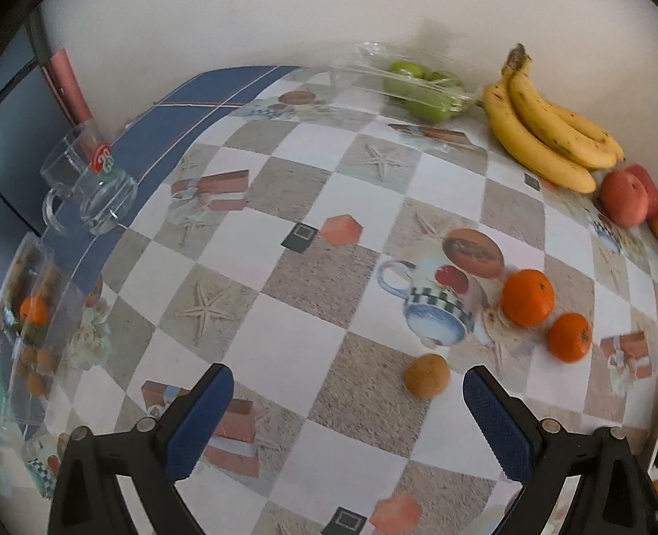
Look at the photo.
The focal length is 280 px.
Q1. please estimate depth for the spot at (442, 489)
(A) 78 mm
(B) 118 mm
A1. B

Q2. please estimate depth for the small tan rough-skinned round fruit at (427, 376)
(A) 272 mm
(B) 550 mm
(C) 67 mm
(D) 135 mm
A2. D

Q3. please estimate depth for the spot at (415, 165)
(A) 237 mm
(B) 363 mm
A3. A

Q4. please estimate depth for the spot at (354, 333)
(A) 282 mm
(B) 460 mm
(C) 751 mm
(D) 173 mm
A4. D

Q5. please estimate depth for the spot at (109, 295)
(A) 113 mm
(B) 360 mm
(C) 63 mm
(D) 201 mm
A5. D

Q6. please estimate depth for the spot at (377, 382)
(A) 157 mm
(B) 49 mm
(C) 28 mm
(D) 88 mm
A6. A

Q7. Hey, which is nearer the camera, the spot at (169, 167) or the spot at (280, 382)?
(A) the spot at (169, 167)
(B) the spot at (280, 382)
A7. B

